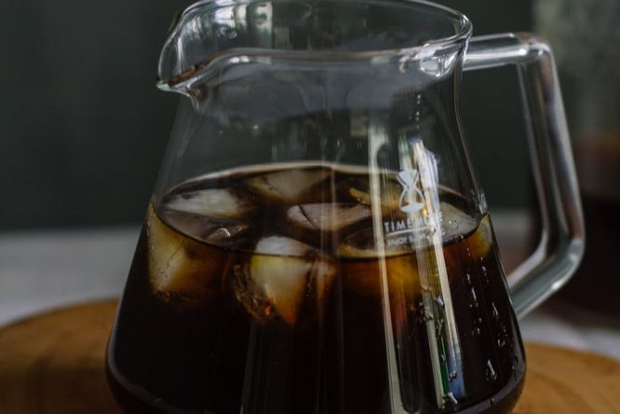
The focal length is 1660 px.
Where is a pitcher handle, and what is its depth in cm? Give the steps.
Pixel: (545, 164)
Opposite edges: (522, 33), (556, 290)
Span in pixels = sqrt((556 - 522)**2 + (290 - 33)**2) = 259 px
Physical span ~ 7.6 cm
Depth = focal length * physical span / span in pixels = 1660 * 7.6 / 259 = 48.7 cm
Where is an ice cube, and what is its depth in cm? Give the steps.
Pixel: (282, 279)
Opposite edges: (235, 296), (330, 260)
Span in pixels = sqrt((330 - 235)**2 + (296 - 260)**2) = 102 px
Physical span ~ 2.5 cm
Depth = focal length * physical span / span in pixels = 1660 * 2.5 / 102 = 40.7 cm
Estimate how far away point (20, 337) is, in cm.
51.6
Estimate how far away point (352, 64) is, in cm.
40.5
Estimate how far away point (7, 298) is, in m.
0.700
